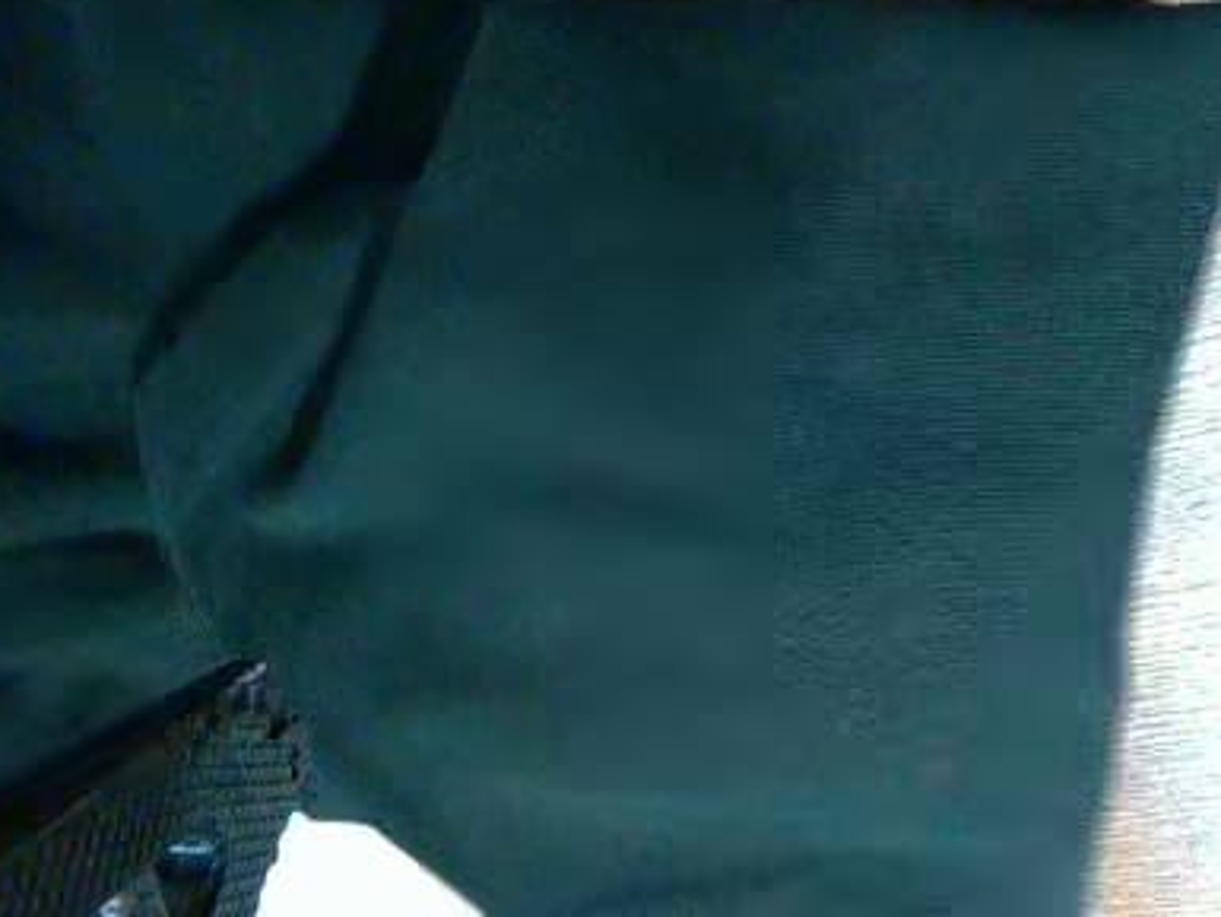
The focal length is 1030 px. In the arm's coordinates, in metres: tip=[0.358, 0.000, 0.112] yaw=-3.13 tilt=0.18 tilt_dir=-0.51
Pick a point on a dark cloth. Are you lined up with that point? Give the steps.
Dark cloth: at (509, 347)
Going straight down, the gripper lands at: (857, 333)
Offset right in the picture ≈ -0.069 m
Offset up in the picture ≈ -0.005 m
Picture right, in the arm's axes = (cos(yaw), sin(yaw)) = (cos(-3.13), sin(-3.13)) = (-1.000, -0.012)
Picture up, in the arm's axes = (-sin(yaw), cos(yaw)) = (0.012, -1.000)
Move = offset right × picture right + offset up × picture up = -0.069 × (-1.000, -0.012) + (-0.005) × (0.012, -1.000) = (0.069, 0.006) m
New position = tip + move = (0.358, 0.000) + (0.069, 0.006) = (0.427, 0.006) m
Distance to move = √(0.069² + 0.006²) = 0.069 m
Lined up (within 0.02 m)? 0.069 ≥ 0.02, so no
